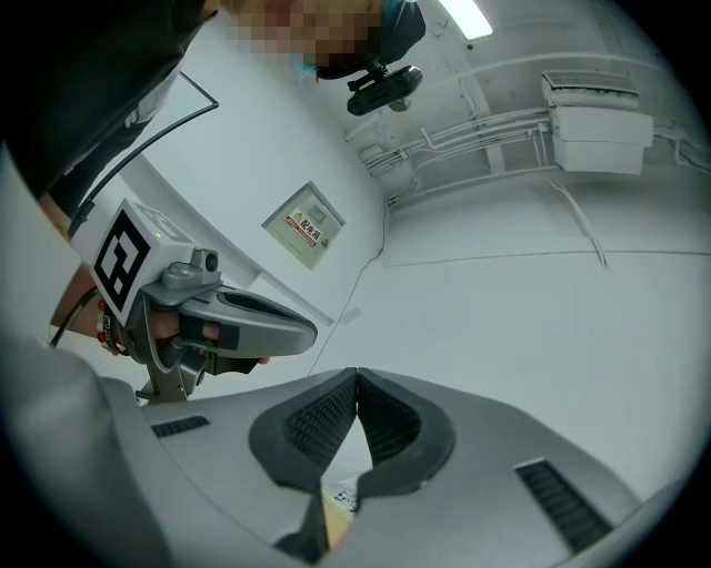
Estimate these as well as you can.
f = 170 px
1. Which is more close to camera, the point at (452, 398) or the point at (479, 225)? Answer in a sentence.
Weighing the point at (452, 398) against the point at (479, 225) for camera distance, the nearer is the point at (452, 398).
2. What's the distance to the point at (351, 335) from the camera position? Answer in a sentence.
The distance between the lens and the point at (351, 335) is 1.28 m.
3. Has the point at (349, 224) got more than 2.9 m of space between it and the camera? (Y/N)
N
